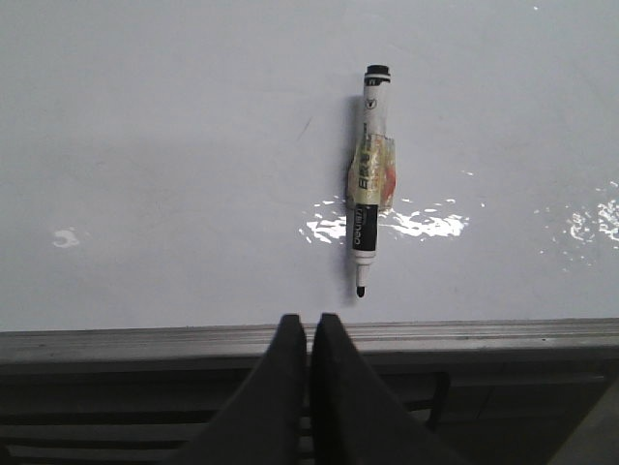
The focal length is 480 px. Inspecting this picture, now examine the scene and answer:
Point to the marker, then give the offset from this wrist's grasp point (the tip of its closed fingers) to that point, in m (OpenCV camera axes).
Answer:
(368, 175), offset (0.033, -0.054, 0.156)

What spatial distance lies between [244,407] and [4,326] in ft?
0.905

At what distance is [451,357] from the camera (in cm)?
31.1

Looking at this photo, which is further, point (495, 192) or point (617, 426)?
point (617, 426)

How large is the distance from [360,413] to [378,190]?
0.210 metres

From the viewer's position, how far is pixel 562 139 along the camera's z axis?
0.310 meters

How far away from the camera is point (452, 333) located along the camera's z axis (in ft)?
1.010

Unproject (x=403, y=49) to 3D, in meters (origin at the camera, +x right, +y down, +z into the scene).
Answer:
(0.059, -0.102, 0.300)

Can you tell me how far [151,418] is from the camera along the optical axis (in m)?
0.353

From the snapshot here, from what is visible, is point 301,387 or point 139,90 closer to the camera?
point 301,387

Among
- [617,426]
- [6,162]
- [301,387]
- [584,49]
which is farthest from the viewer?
[617,426]

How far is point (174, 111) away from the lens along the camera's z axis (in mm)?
290

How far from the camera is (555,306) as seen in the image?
0.314 meters

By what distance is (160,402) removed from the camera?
1.095ft

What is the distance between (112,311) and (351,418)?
0.253 meters

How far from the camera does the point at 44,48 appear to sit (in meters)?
0.282

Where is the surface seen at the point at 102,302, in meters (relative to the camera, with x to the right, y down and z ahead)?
(-0.125, 0.054, 0.289)

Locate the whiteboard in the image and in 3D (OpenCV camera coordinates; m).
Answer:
(175, 175), at (-0.082, -0.023, 0.291)

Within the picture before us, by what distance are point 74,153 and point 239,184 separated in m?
0.098
